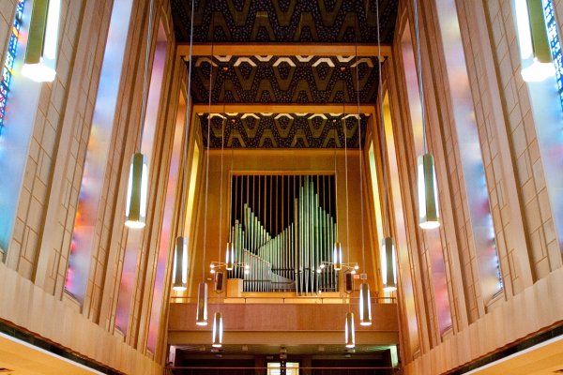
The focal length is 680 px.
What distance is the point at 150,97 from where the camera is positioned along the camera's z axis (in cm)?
1216

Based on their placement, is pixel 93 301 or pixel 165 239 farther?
pixel 165 239

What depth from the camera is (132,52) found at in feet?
32.6

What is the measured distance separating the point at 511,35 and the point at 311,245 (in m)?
11.2

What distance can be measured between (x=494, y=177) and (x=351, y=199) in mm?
10466

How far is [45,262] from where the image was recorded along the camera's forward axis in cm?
727

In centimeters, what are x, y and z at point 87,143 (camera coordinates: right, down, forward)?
(-236, -53, 830)

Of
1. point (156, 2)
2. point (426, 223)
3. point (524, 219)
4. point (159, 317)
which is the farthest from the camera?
point (159, 317)

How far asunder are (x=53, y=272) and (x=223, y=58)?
7.66m

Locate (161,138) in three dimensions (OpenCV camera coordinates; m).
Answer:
(-2.14, -0.88, 12.20)

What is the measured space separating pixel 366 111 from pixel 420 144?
459cm

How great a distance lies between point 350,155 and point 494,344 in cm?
1088

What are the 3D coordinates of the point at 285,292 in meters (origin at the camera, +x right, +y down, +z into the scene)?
(0.10, 2.60, 16.94)

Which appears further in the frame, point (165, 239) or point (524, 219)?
point (165, 239)

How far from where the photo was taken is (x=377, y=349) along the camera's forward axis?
1593 centimetres

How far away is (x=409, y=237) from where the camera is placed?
40.7ft

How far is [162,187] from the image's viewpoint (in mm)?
12602

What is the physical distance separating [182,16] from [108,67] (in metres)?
3.59

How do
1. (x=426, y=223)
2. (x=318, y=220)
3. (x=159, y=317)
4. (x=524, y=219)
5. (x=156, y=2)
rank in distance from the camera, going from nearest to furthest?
(x=426, y=223) → (x=524, y=219) → (x=156, y=2) → (x=159, y=317) → (x=318, y=220)

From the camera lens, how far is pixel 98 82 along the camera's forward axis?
28.0ft

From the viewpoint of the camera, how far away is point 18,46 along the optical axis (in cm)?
713

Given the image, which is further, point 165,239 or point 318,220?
point 318,220

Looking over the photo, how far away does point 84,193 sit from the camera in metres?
9.15
